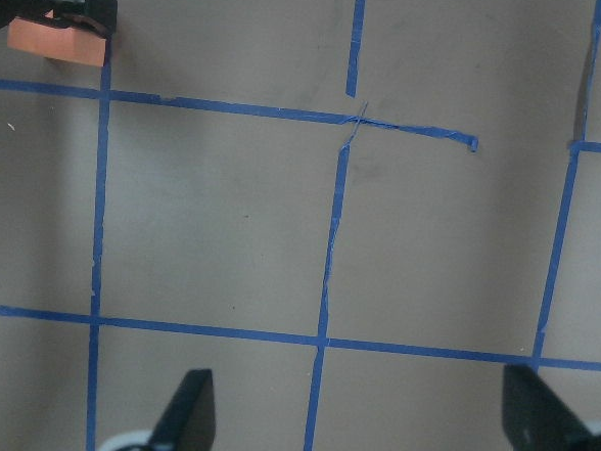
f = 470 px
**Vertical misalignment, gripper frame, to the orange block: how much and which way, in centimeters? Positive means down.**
-17

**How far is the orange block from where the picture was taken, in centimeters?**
41

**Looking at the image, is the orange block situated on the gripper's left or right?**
left

